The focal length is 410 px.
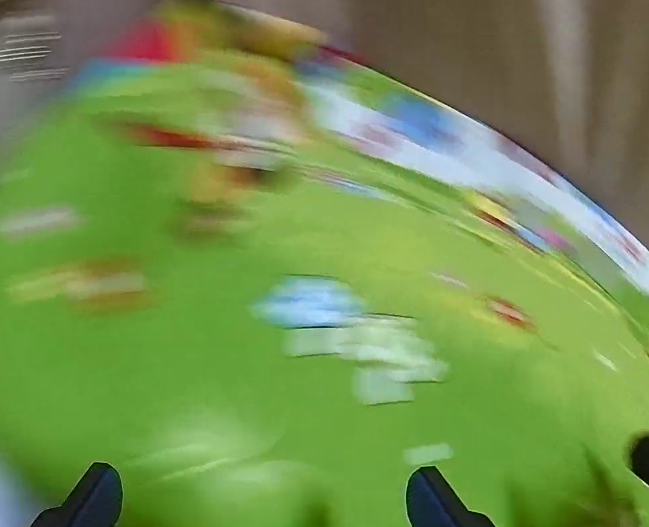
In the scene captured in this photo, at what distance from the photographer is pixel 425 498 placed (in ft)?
0.308

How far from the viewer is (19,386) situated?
0.125m

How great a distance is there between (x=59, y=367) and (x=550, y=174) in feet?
2.156

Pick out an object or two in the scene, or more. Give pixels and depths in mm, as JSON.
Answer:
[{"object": "green play mat", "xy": [270, 328], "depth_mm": 213}]

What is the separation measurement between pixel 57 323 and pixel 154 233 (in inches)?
3.40

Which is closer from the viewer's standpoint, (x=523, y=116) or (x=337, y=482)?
(x=337, y=482)

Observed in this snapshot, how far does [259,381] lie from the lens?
18.5 centimetres

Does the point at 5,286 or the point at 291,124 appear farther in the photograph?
the point at 291,124

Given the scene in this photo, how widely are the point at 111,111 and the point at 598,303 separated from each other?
19.99 inches

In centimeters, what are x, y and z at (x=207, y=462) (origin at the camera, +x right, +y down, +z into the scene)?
(-4.6, 7.9, 14.5)

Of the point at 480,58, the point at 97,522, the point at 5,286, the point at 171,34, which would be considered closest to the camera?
the point at 97,522

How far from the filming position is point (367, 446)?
17.5cm

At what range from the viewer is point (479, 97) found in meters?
0.547

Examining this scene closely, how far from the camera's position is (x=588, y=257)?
1.514ft

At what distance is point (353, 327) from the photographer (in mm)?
234

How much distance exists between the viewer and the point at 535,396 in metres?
0.242

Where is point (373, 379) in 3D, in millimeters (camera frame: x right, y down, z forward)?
(27, 60, 208)
